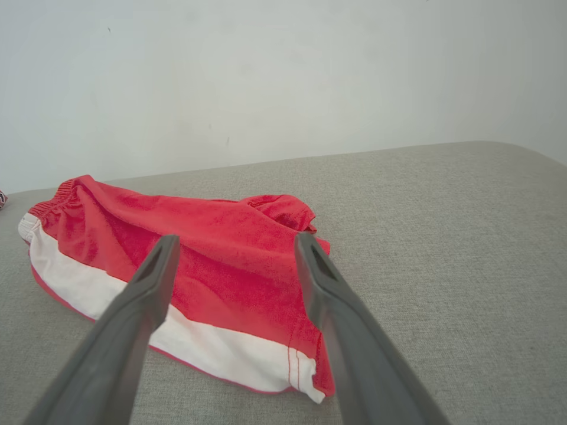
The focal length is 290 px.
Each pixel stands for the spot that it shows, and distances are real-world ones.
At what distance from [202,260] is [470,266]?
0.216 m

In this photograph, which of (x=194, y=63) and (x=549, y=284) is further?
(x=194, y=63)

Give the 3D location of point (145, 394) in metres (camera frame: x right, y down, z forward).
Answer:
(-0.093, 0.124, 0.175)

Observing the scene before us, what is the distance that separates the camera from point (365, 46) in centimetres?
56.6

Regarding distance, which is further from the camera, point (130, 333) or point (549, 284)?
point (549, 284)

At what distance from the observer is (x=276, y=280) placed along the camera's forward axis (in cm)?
20.9

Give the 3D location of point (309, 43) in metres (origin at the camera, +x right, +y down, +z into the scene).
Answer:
(0.046, -0.313, 0.563)

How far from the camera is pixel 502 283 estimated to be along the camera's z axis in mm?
230

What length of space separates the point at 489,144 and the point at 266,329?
0.492 m

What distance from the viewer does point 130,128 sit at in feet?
2.067

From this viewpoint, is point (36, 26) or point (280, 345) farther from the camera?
point (36, 26)

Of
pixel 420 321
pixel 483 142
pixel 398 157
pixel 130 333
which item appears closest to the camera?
pixel 130 333

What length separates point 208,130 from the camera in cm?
63.4

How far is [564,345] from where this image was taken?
189mm

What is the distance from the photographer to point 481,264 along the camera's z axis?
0.247 metres

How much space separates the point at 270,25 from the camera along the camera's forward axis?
0.549 m

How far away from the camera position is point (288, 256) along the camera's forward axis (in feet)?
0.696

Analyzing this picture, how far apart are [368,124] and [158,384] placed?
59.8cm

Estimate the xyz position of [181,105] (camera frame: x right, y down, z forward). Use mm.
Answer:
(-218, -229, 611)

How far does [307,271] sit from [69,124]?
767 mm

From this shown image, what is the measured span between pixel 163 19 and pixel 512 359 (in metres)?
0.688

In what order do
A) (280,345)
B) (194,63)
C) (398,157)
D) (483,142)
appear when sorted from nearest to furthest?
(280,345) → (398,157) → (483,142) → (194,63)

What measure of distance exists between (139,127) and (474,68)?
0.681 metres
